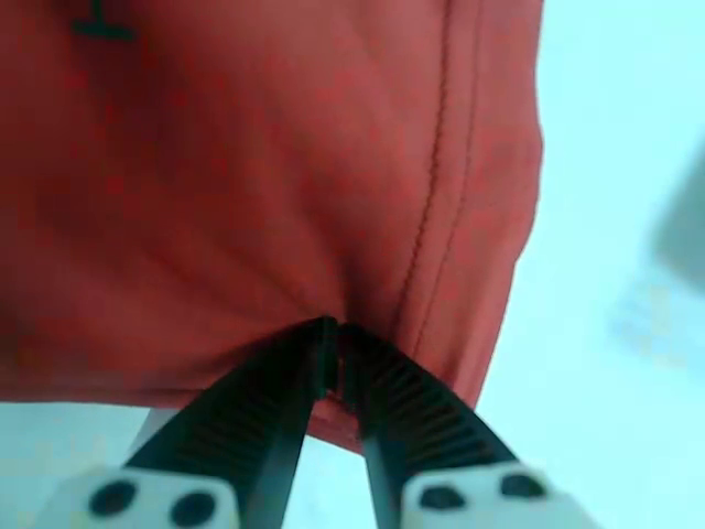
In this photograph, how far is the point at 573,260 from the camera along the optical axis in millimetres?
134

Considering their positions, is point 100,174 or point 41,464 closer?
point 100,174

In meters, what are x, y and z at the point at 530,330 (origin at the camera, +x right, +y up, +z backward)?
(0.046, -0.018, -0.137)

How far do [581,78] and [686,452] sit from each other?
112 millimetres

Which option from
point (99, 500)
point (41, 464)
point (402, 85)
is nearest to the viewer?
point (99, 500)

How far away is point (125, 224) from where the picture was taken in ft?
0.390

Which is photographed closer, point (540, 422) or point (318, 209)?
point (318, 209)

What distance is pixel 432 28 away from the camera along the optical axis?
0.364 ft

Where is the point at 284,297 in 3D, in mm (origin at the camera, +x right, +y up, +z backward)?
(-20, -8, -127)

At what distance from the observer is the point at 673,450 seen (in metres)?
0.146

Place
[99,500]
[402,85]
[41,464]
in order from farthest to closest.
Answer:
1. [41,464]
2. [402,85]
3. [99,500]

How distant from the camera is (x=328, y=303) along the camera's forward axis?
129mm

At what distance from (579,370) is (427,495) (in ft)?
0.269

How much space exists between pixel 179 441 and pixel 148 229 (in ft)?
0.180

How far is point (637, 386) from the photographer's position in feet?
0.464

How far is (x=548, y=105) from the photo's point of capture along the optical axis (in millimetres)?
125

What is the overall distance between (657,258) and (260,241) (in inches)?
4.13

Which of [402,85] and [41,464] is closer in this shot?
[402,85]

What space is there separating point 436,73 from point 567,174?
0.044 m

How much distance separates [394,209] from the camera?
119 millimetres

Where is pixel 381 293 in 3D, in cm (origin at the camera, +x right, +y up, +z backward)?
(0.5, -0.7, -12.7)

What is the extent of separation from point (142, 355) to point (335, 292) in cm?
5.1

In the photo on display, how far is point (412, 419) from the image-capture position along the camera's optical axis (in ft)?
0.312
